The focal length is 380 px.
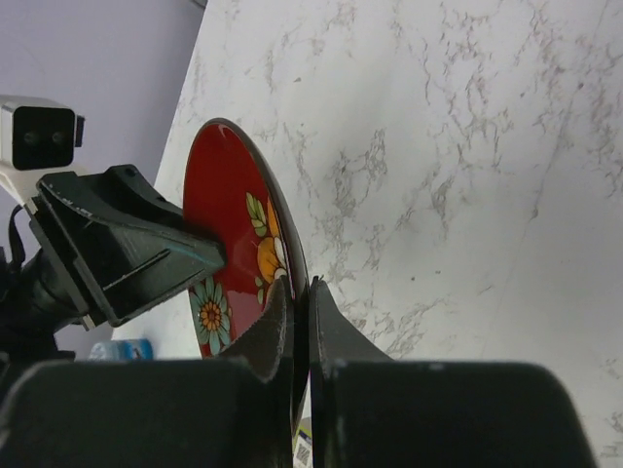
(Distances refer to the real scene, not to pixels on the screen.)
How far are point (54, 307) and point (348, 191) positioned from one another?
0.266m

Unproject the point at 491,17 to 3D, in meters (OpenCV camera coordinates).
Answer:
(0.151, -0.182, 0.314)

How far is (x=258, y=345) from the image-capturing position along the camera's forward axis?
85 mm

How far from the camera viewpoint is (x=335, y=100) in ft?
1.361

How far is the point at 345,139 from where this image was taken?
39.7 centimetres

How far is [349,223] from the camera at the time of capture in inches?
14.83

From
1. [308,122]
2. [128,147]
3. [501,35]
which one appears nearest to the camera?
[501,35]

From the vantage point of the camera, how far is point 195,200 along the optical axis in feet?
0.725

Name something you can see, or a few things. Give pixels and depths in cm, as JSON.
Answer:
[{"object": "dark red flowered plate", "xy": [229, 234], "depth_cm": 20.0}]

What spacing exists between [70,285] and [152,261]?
0.181 feet

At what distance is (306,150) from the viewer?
43.3cm

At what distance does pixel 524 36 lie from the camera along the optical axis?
0.295 metres

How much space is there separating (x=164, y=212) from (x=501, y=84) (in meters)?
0.275

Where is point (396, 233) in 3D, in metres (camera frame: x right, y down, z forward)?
(0.078, -0.001, 0.342)

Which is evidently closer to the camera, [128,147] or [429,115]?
[429,115]

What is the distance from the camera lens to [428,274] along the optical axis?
316 millimetres

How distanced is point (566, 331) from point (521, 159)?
0.410 ft

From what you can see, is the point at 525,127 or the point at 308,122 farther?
the point at 308,122
